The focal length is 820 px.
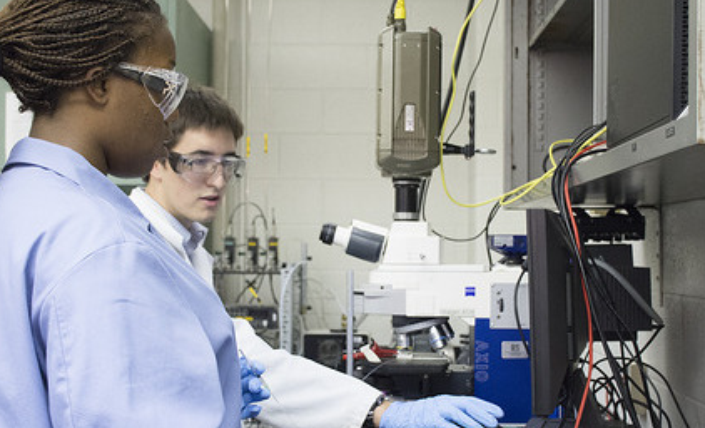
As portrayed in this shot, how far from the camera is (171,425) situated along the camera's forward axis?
0.72 metres

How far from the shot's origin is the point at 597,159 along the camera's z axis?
1.05 m

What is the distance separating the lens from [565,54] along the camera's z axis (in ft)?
6.06

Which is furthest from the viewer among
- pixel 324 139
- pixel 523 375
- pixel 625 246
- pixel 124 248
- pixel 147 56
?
pixel 324 139

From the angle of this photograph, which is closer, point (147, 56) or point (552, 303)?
point (147, 56)

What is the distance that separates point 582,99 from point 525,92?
128 millimetres

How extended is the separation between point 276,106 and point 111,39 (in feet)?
9.30

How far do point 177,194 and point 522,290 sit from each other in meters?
0.76

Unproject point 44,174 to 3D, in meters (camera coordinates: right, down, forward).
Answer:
(-0.31, -0.04, 0.82)

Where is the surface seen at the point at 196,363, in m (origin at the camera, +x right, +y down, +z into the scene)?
(-0.15, 0.14, 0.76)

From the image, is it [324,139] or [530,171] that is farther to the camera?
[324,139]

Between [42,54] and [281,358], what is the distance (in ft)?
3.27

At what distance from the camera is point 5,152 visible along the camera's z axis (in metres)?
2.71

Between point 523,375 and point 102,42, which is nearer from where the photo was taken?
point 102,42

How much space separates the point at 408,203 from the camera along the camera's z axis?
2.00 meters

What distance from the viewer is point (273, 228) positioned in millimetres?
3665

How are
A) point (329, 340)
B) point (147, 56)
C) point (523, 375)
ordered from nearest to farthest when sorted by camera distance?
point (147, 56), point (523, 375), point (329, 340)

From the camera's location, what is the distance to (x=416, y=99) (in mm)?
1962

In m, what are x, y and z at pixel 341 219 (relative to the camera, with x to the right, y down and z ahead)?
(-0.05, 0.03, 3.66)

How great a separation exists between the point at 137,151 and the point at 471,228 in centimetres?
279

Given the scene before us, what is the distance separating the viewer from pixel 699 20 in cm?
72

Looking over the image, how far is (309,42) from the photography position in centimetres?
371

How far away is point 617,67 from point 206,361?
2.01ft
